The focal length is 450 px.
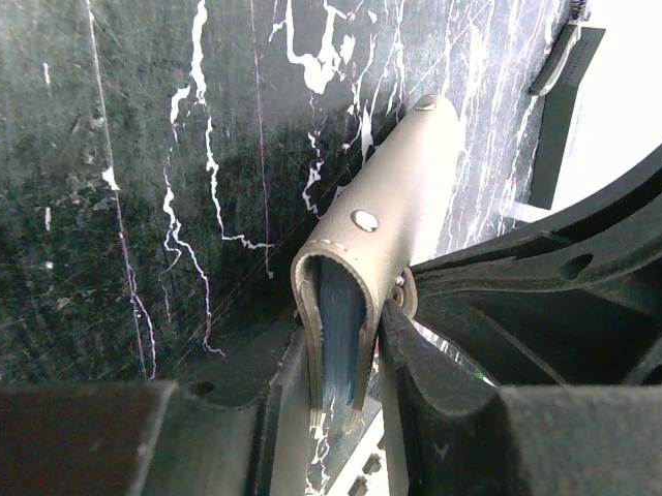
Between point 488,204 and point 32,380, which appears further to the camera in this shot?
point 488,204

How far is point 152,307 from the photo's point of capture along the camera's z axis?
10.1 cm

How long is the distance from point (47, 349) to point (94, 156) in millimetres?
37

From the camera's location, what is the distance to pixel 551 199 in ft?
1.566

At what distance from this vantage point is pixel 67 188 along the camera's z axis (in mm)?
78

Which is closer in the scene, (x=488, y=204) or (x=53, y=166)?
(x=53, y=166)

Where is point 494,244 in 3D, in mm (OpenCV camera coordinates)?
(57, -1, 151)

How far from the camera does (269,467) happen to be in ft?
0.219

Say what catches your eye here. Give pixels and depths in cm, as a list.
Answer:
- pale blue credit card [339, 305]: 11.5 cm
- grey-brown card holder [389, 186]: 12.3 cm

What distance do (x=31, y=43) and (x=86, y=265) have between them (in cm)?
3.8

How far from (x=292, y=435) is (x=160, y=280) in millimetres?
44

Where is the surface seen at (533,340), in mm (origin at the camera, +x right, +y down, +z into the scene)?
(61, 28, 131)

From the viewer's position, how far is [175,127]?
0.092 meters

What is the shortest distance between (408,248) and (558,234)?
2.03 inches

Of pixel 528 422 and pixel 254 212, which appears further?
pixel 254 212

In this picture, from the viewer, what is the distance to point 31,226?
0.247ft

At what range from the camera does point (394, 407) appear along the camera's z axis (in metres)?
0.092

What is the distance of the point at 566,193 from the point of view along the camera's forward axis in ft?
2.002
